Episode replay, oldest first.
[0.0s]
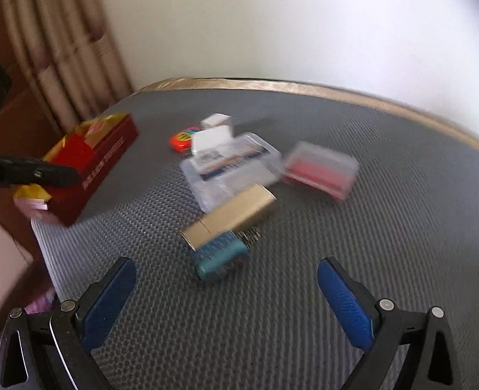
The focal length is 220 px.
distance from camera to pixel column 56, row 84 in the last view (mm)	583
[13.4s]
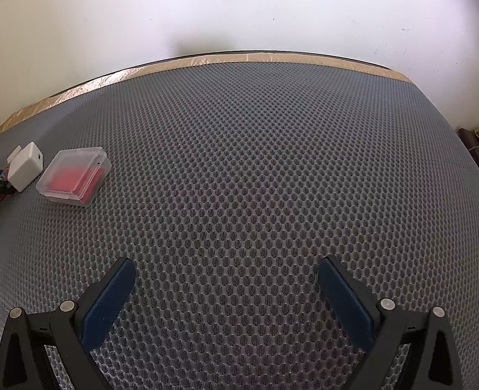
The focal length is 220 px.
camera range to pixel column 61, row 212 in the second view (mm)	167
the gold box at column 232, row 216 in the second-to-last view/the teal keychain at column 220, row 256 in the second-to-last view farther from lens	gold box
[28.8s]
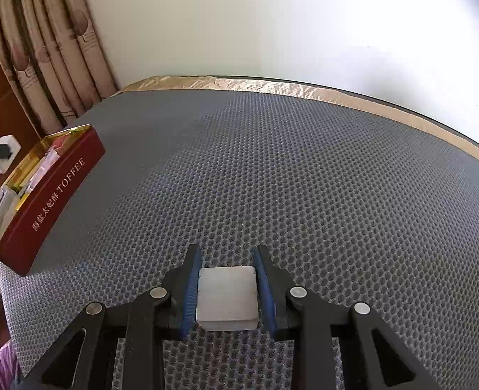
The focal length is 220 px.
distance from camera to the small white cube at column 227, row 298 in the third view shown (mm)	94
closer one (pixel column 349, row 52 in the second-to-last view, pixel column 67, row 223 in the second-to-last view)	pixel column 67, row 223 in the second-to-last view
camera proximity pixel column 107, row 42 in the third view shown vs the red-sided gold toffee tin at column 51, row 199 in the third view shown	red-sided gold toffee tin at column 51, row 199 in the third view shown
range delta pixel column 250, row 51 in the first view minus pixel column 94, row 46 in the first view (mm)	-154
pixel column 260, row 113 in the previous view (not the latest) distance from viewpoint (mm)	232
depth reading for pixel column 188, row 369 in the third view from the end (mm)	127
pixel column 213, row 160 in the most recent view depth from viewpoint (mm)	259
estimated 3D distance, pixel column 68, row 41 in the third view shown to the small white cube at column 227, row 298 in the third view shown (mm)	1038
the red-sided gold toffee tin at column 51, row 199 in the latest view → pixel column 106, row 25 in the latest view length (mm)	687
